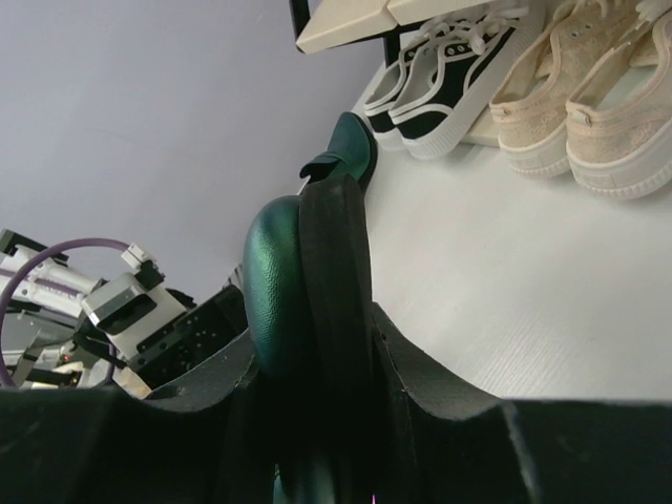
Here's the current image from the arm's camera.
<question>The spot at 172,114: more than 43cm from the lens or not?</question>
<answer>yep</answer>
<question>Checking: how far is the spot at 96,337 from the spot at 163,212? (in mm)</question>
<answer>~581mm</answer>
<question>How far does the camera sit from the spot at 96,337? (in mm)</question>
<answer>~371mm</answer>
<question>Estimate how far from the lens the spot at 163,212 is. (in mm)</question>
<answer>~903mm</answer>
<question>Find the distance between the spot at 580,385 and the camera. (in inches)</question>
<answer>~13.1in</answer>
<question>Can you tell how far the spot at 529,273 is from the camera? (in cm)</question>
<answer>~41.0cm</answer>
